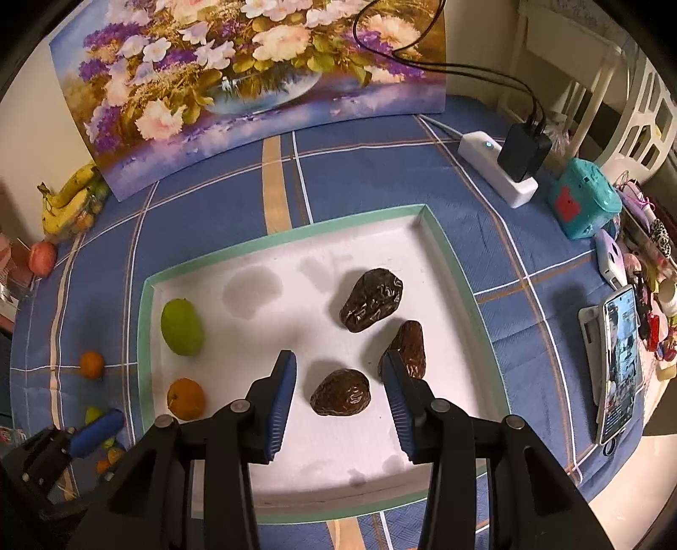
depth at the dark wrinkled fruit near (341, 398) (inches): 6.4
farther from lens, pixel (308, 160) or pixel (301, 248): pixel (308, 160)
the flower painting near (254, 76) minus pixel (315, 423) depth (inches): 2.6
the blue checked tabletop near (360, 169) distance from viewpoint (inches): 11.0
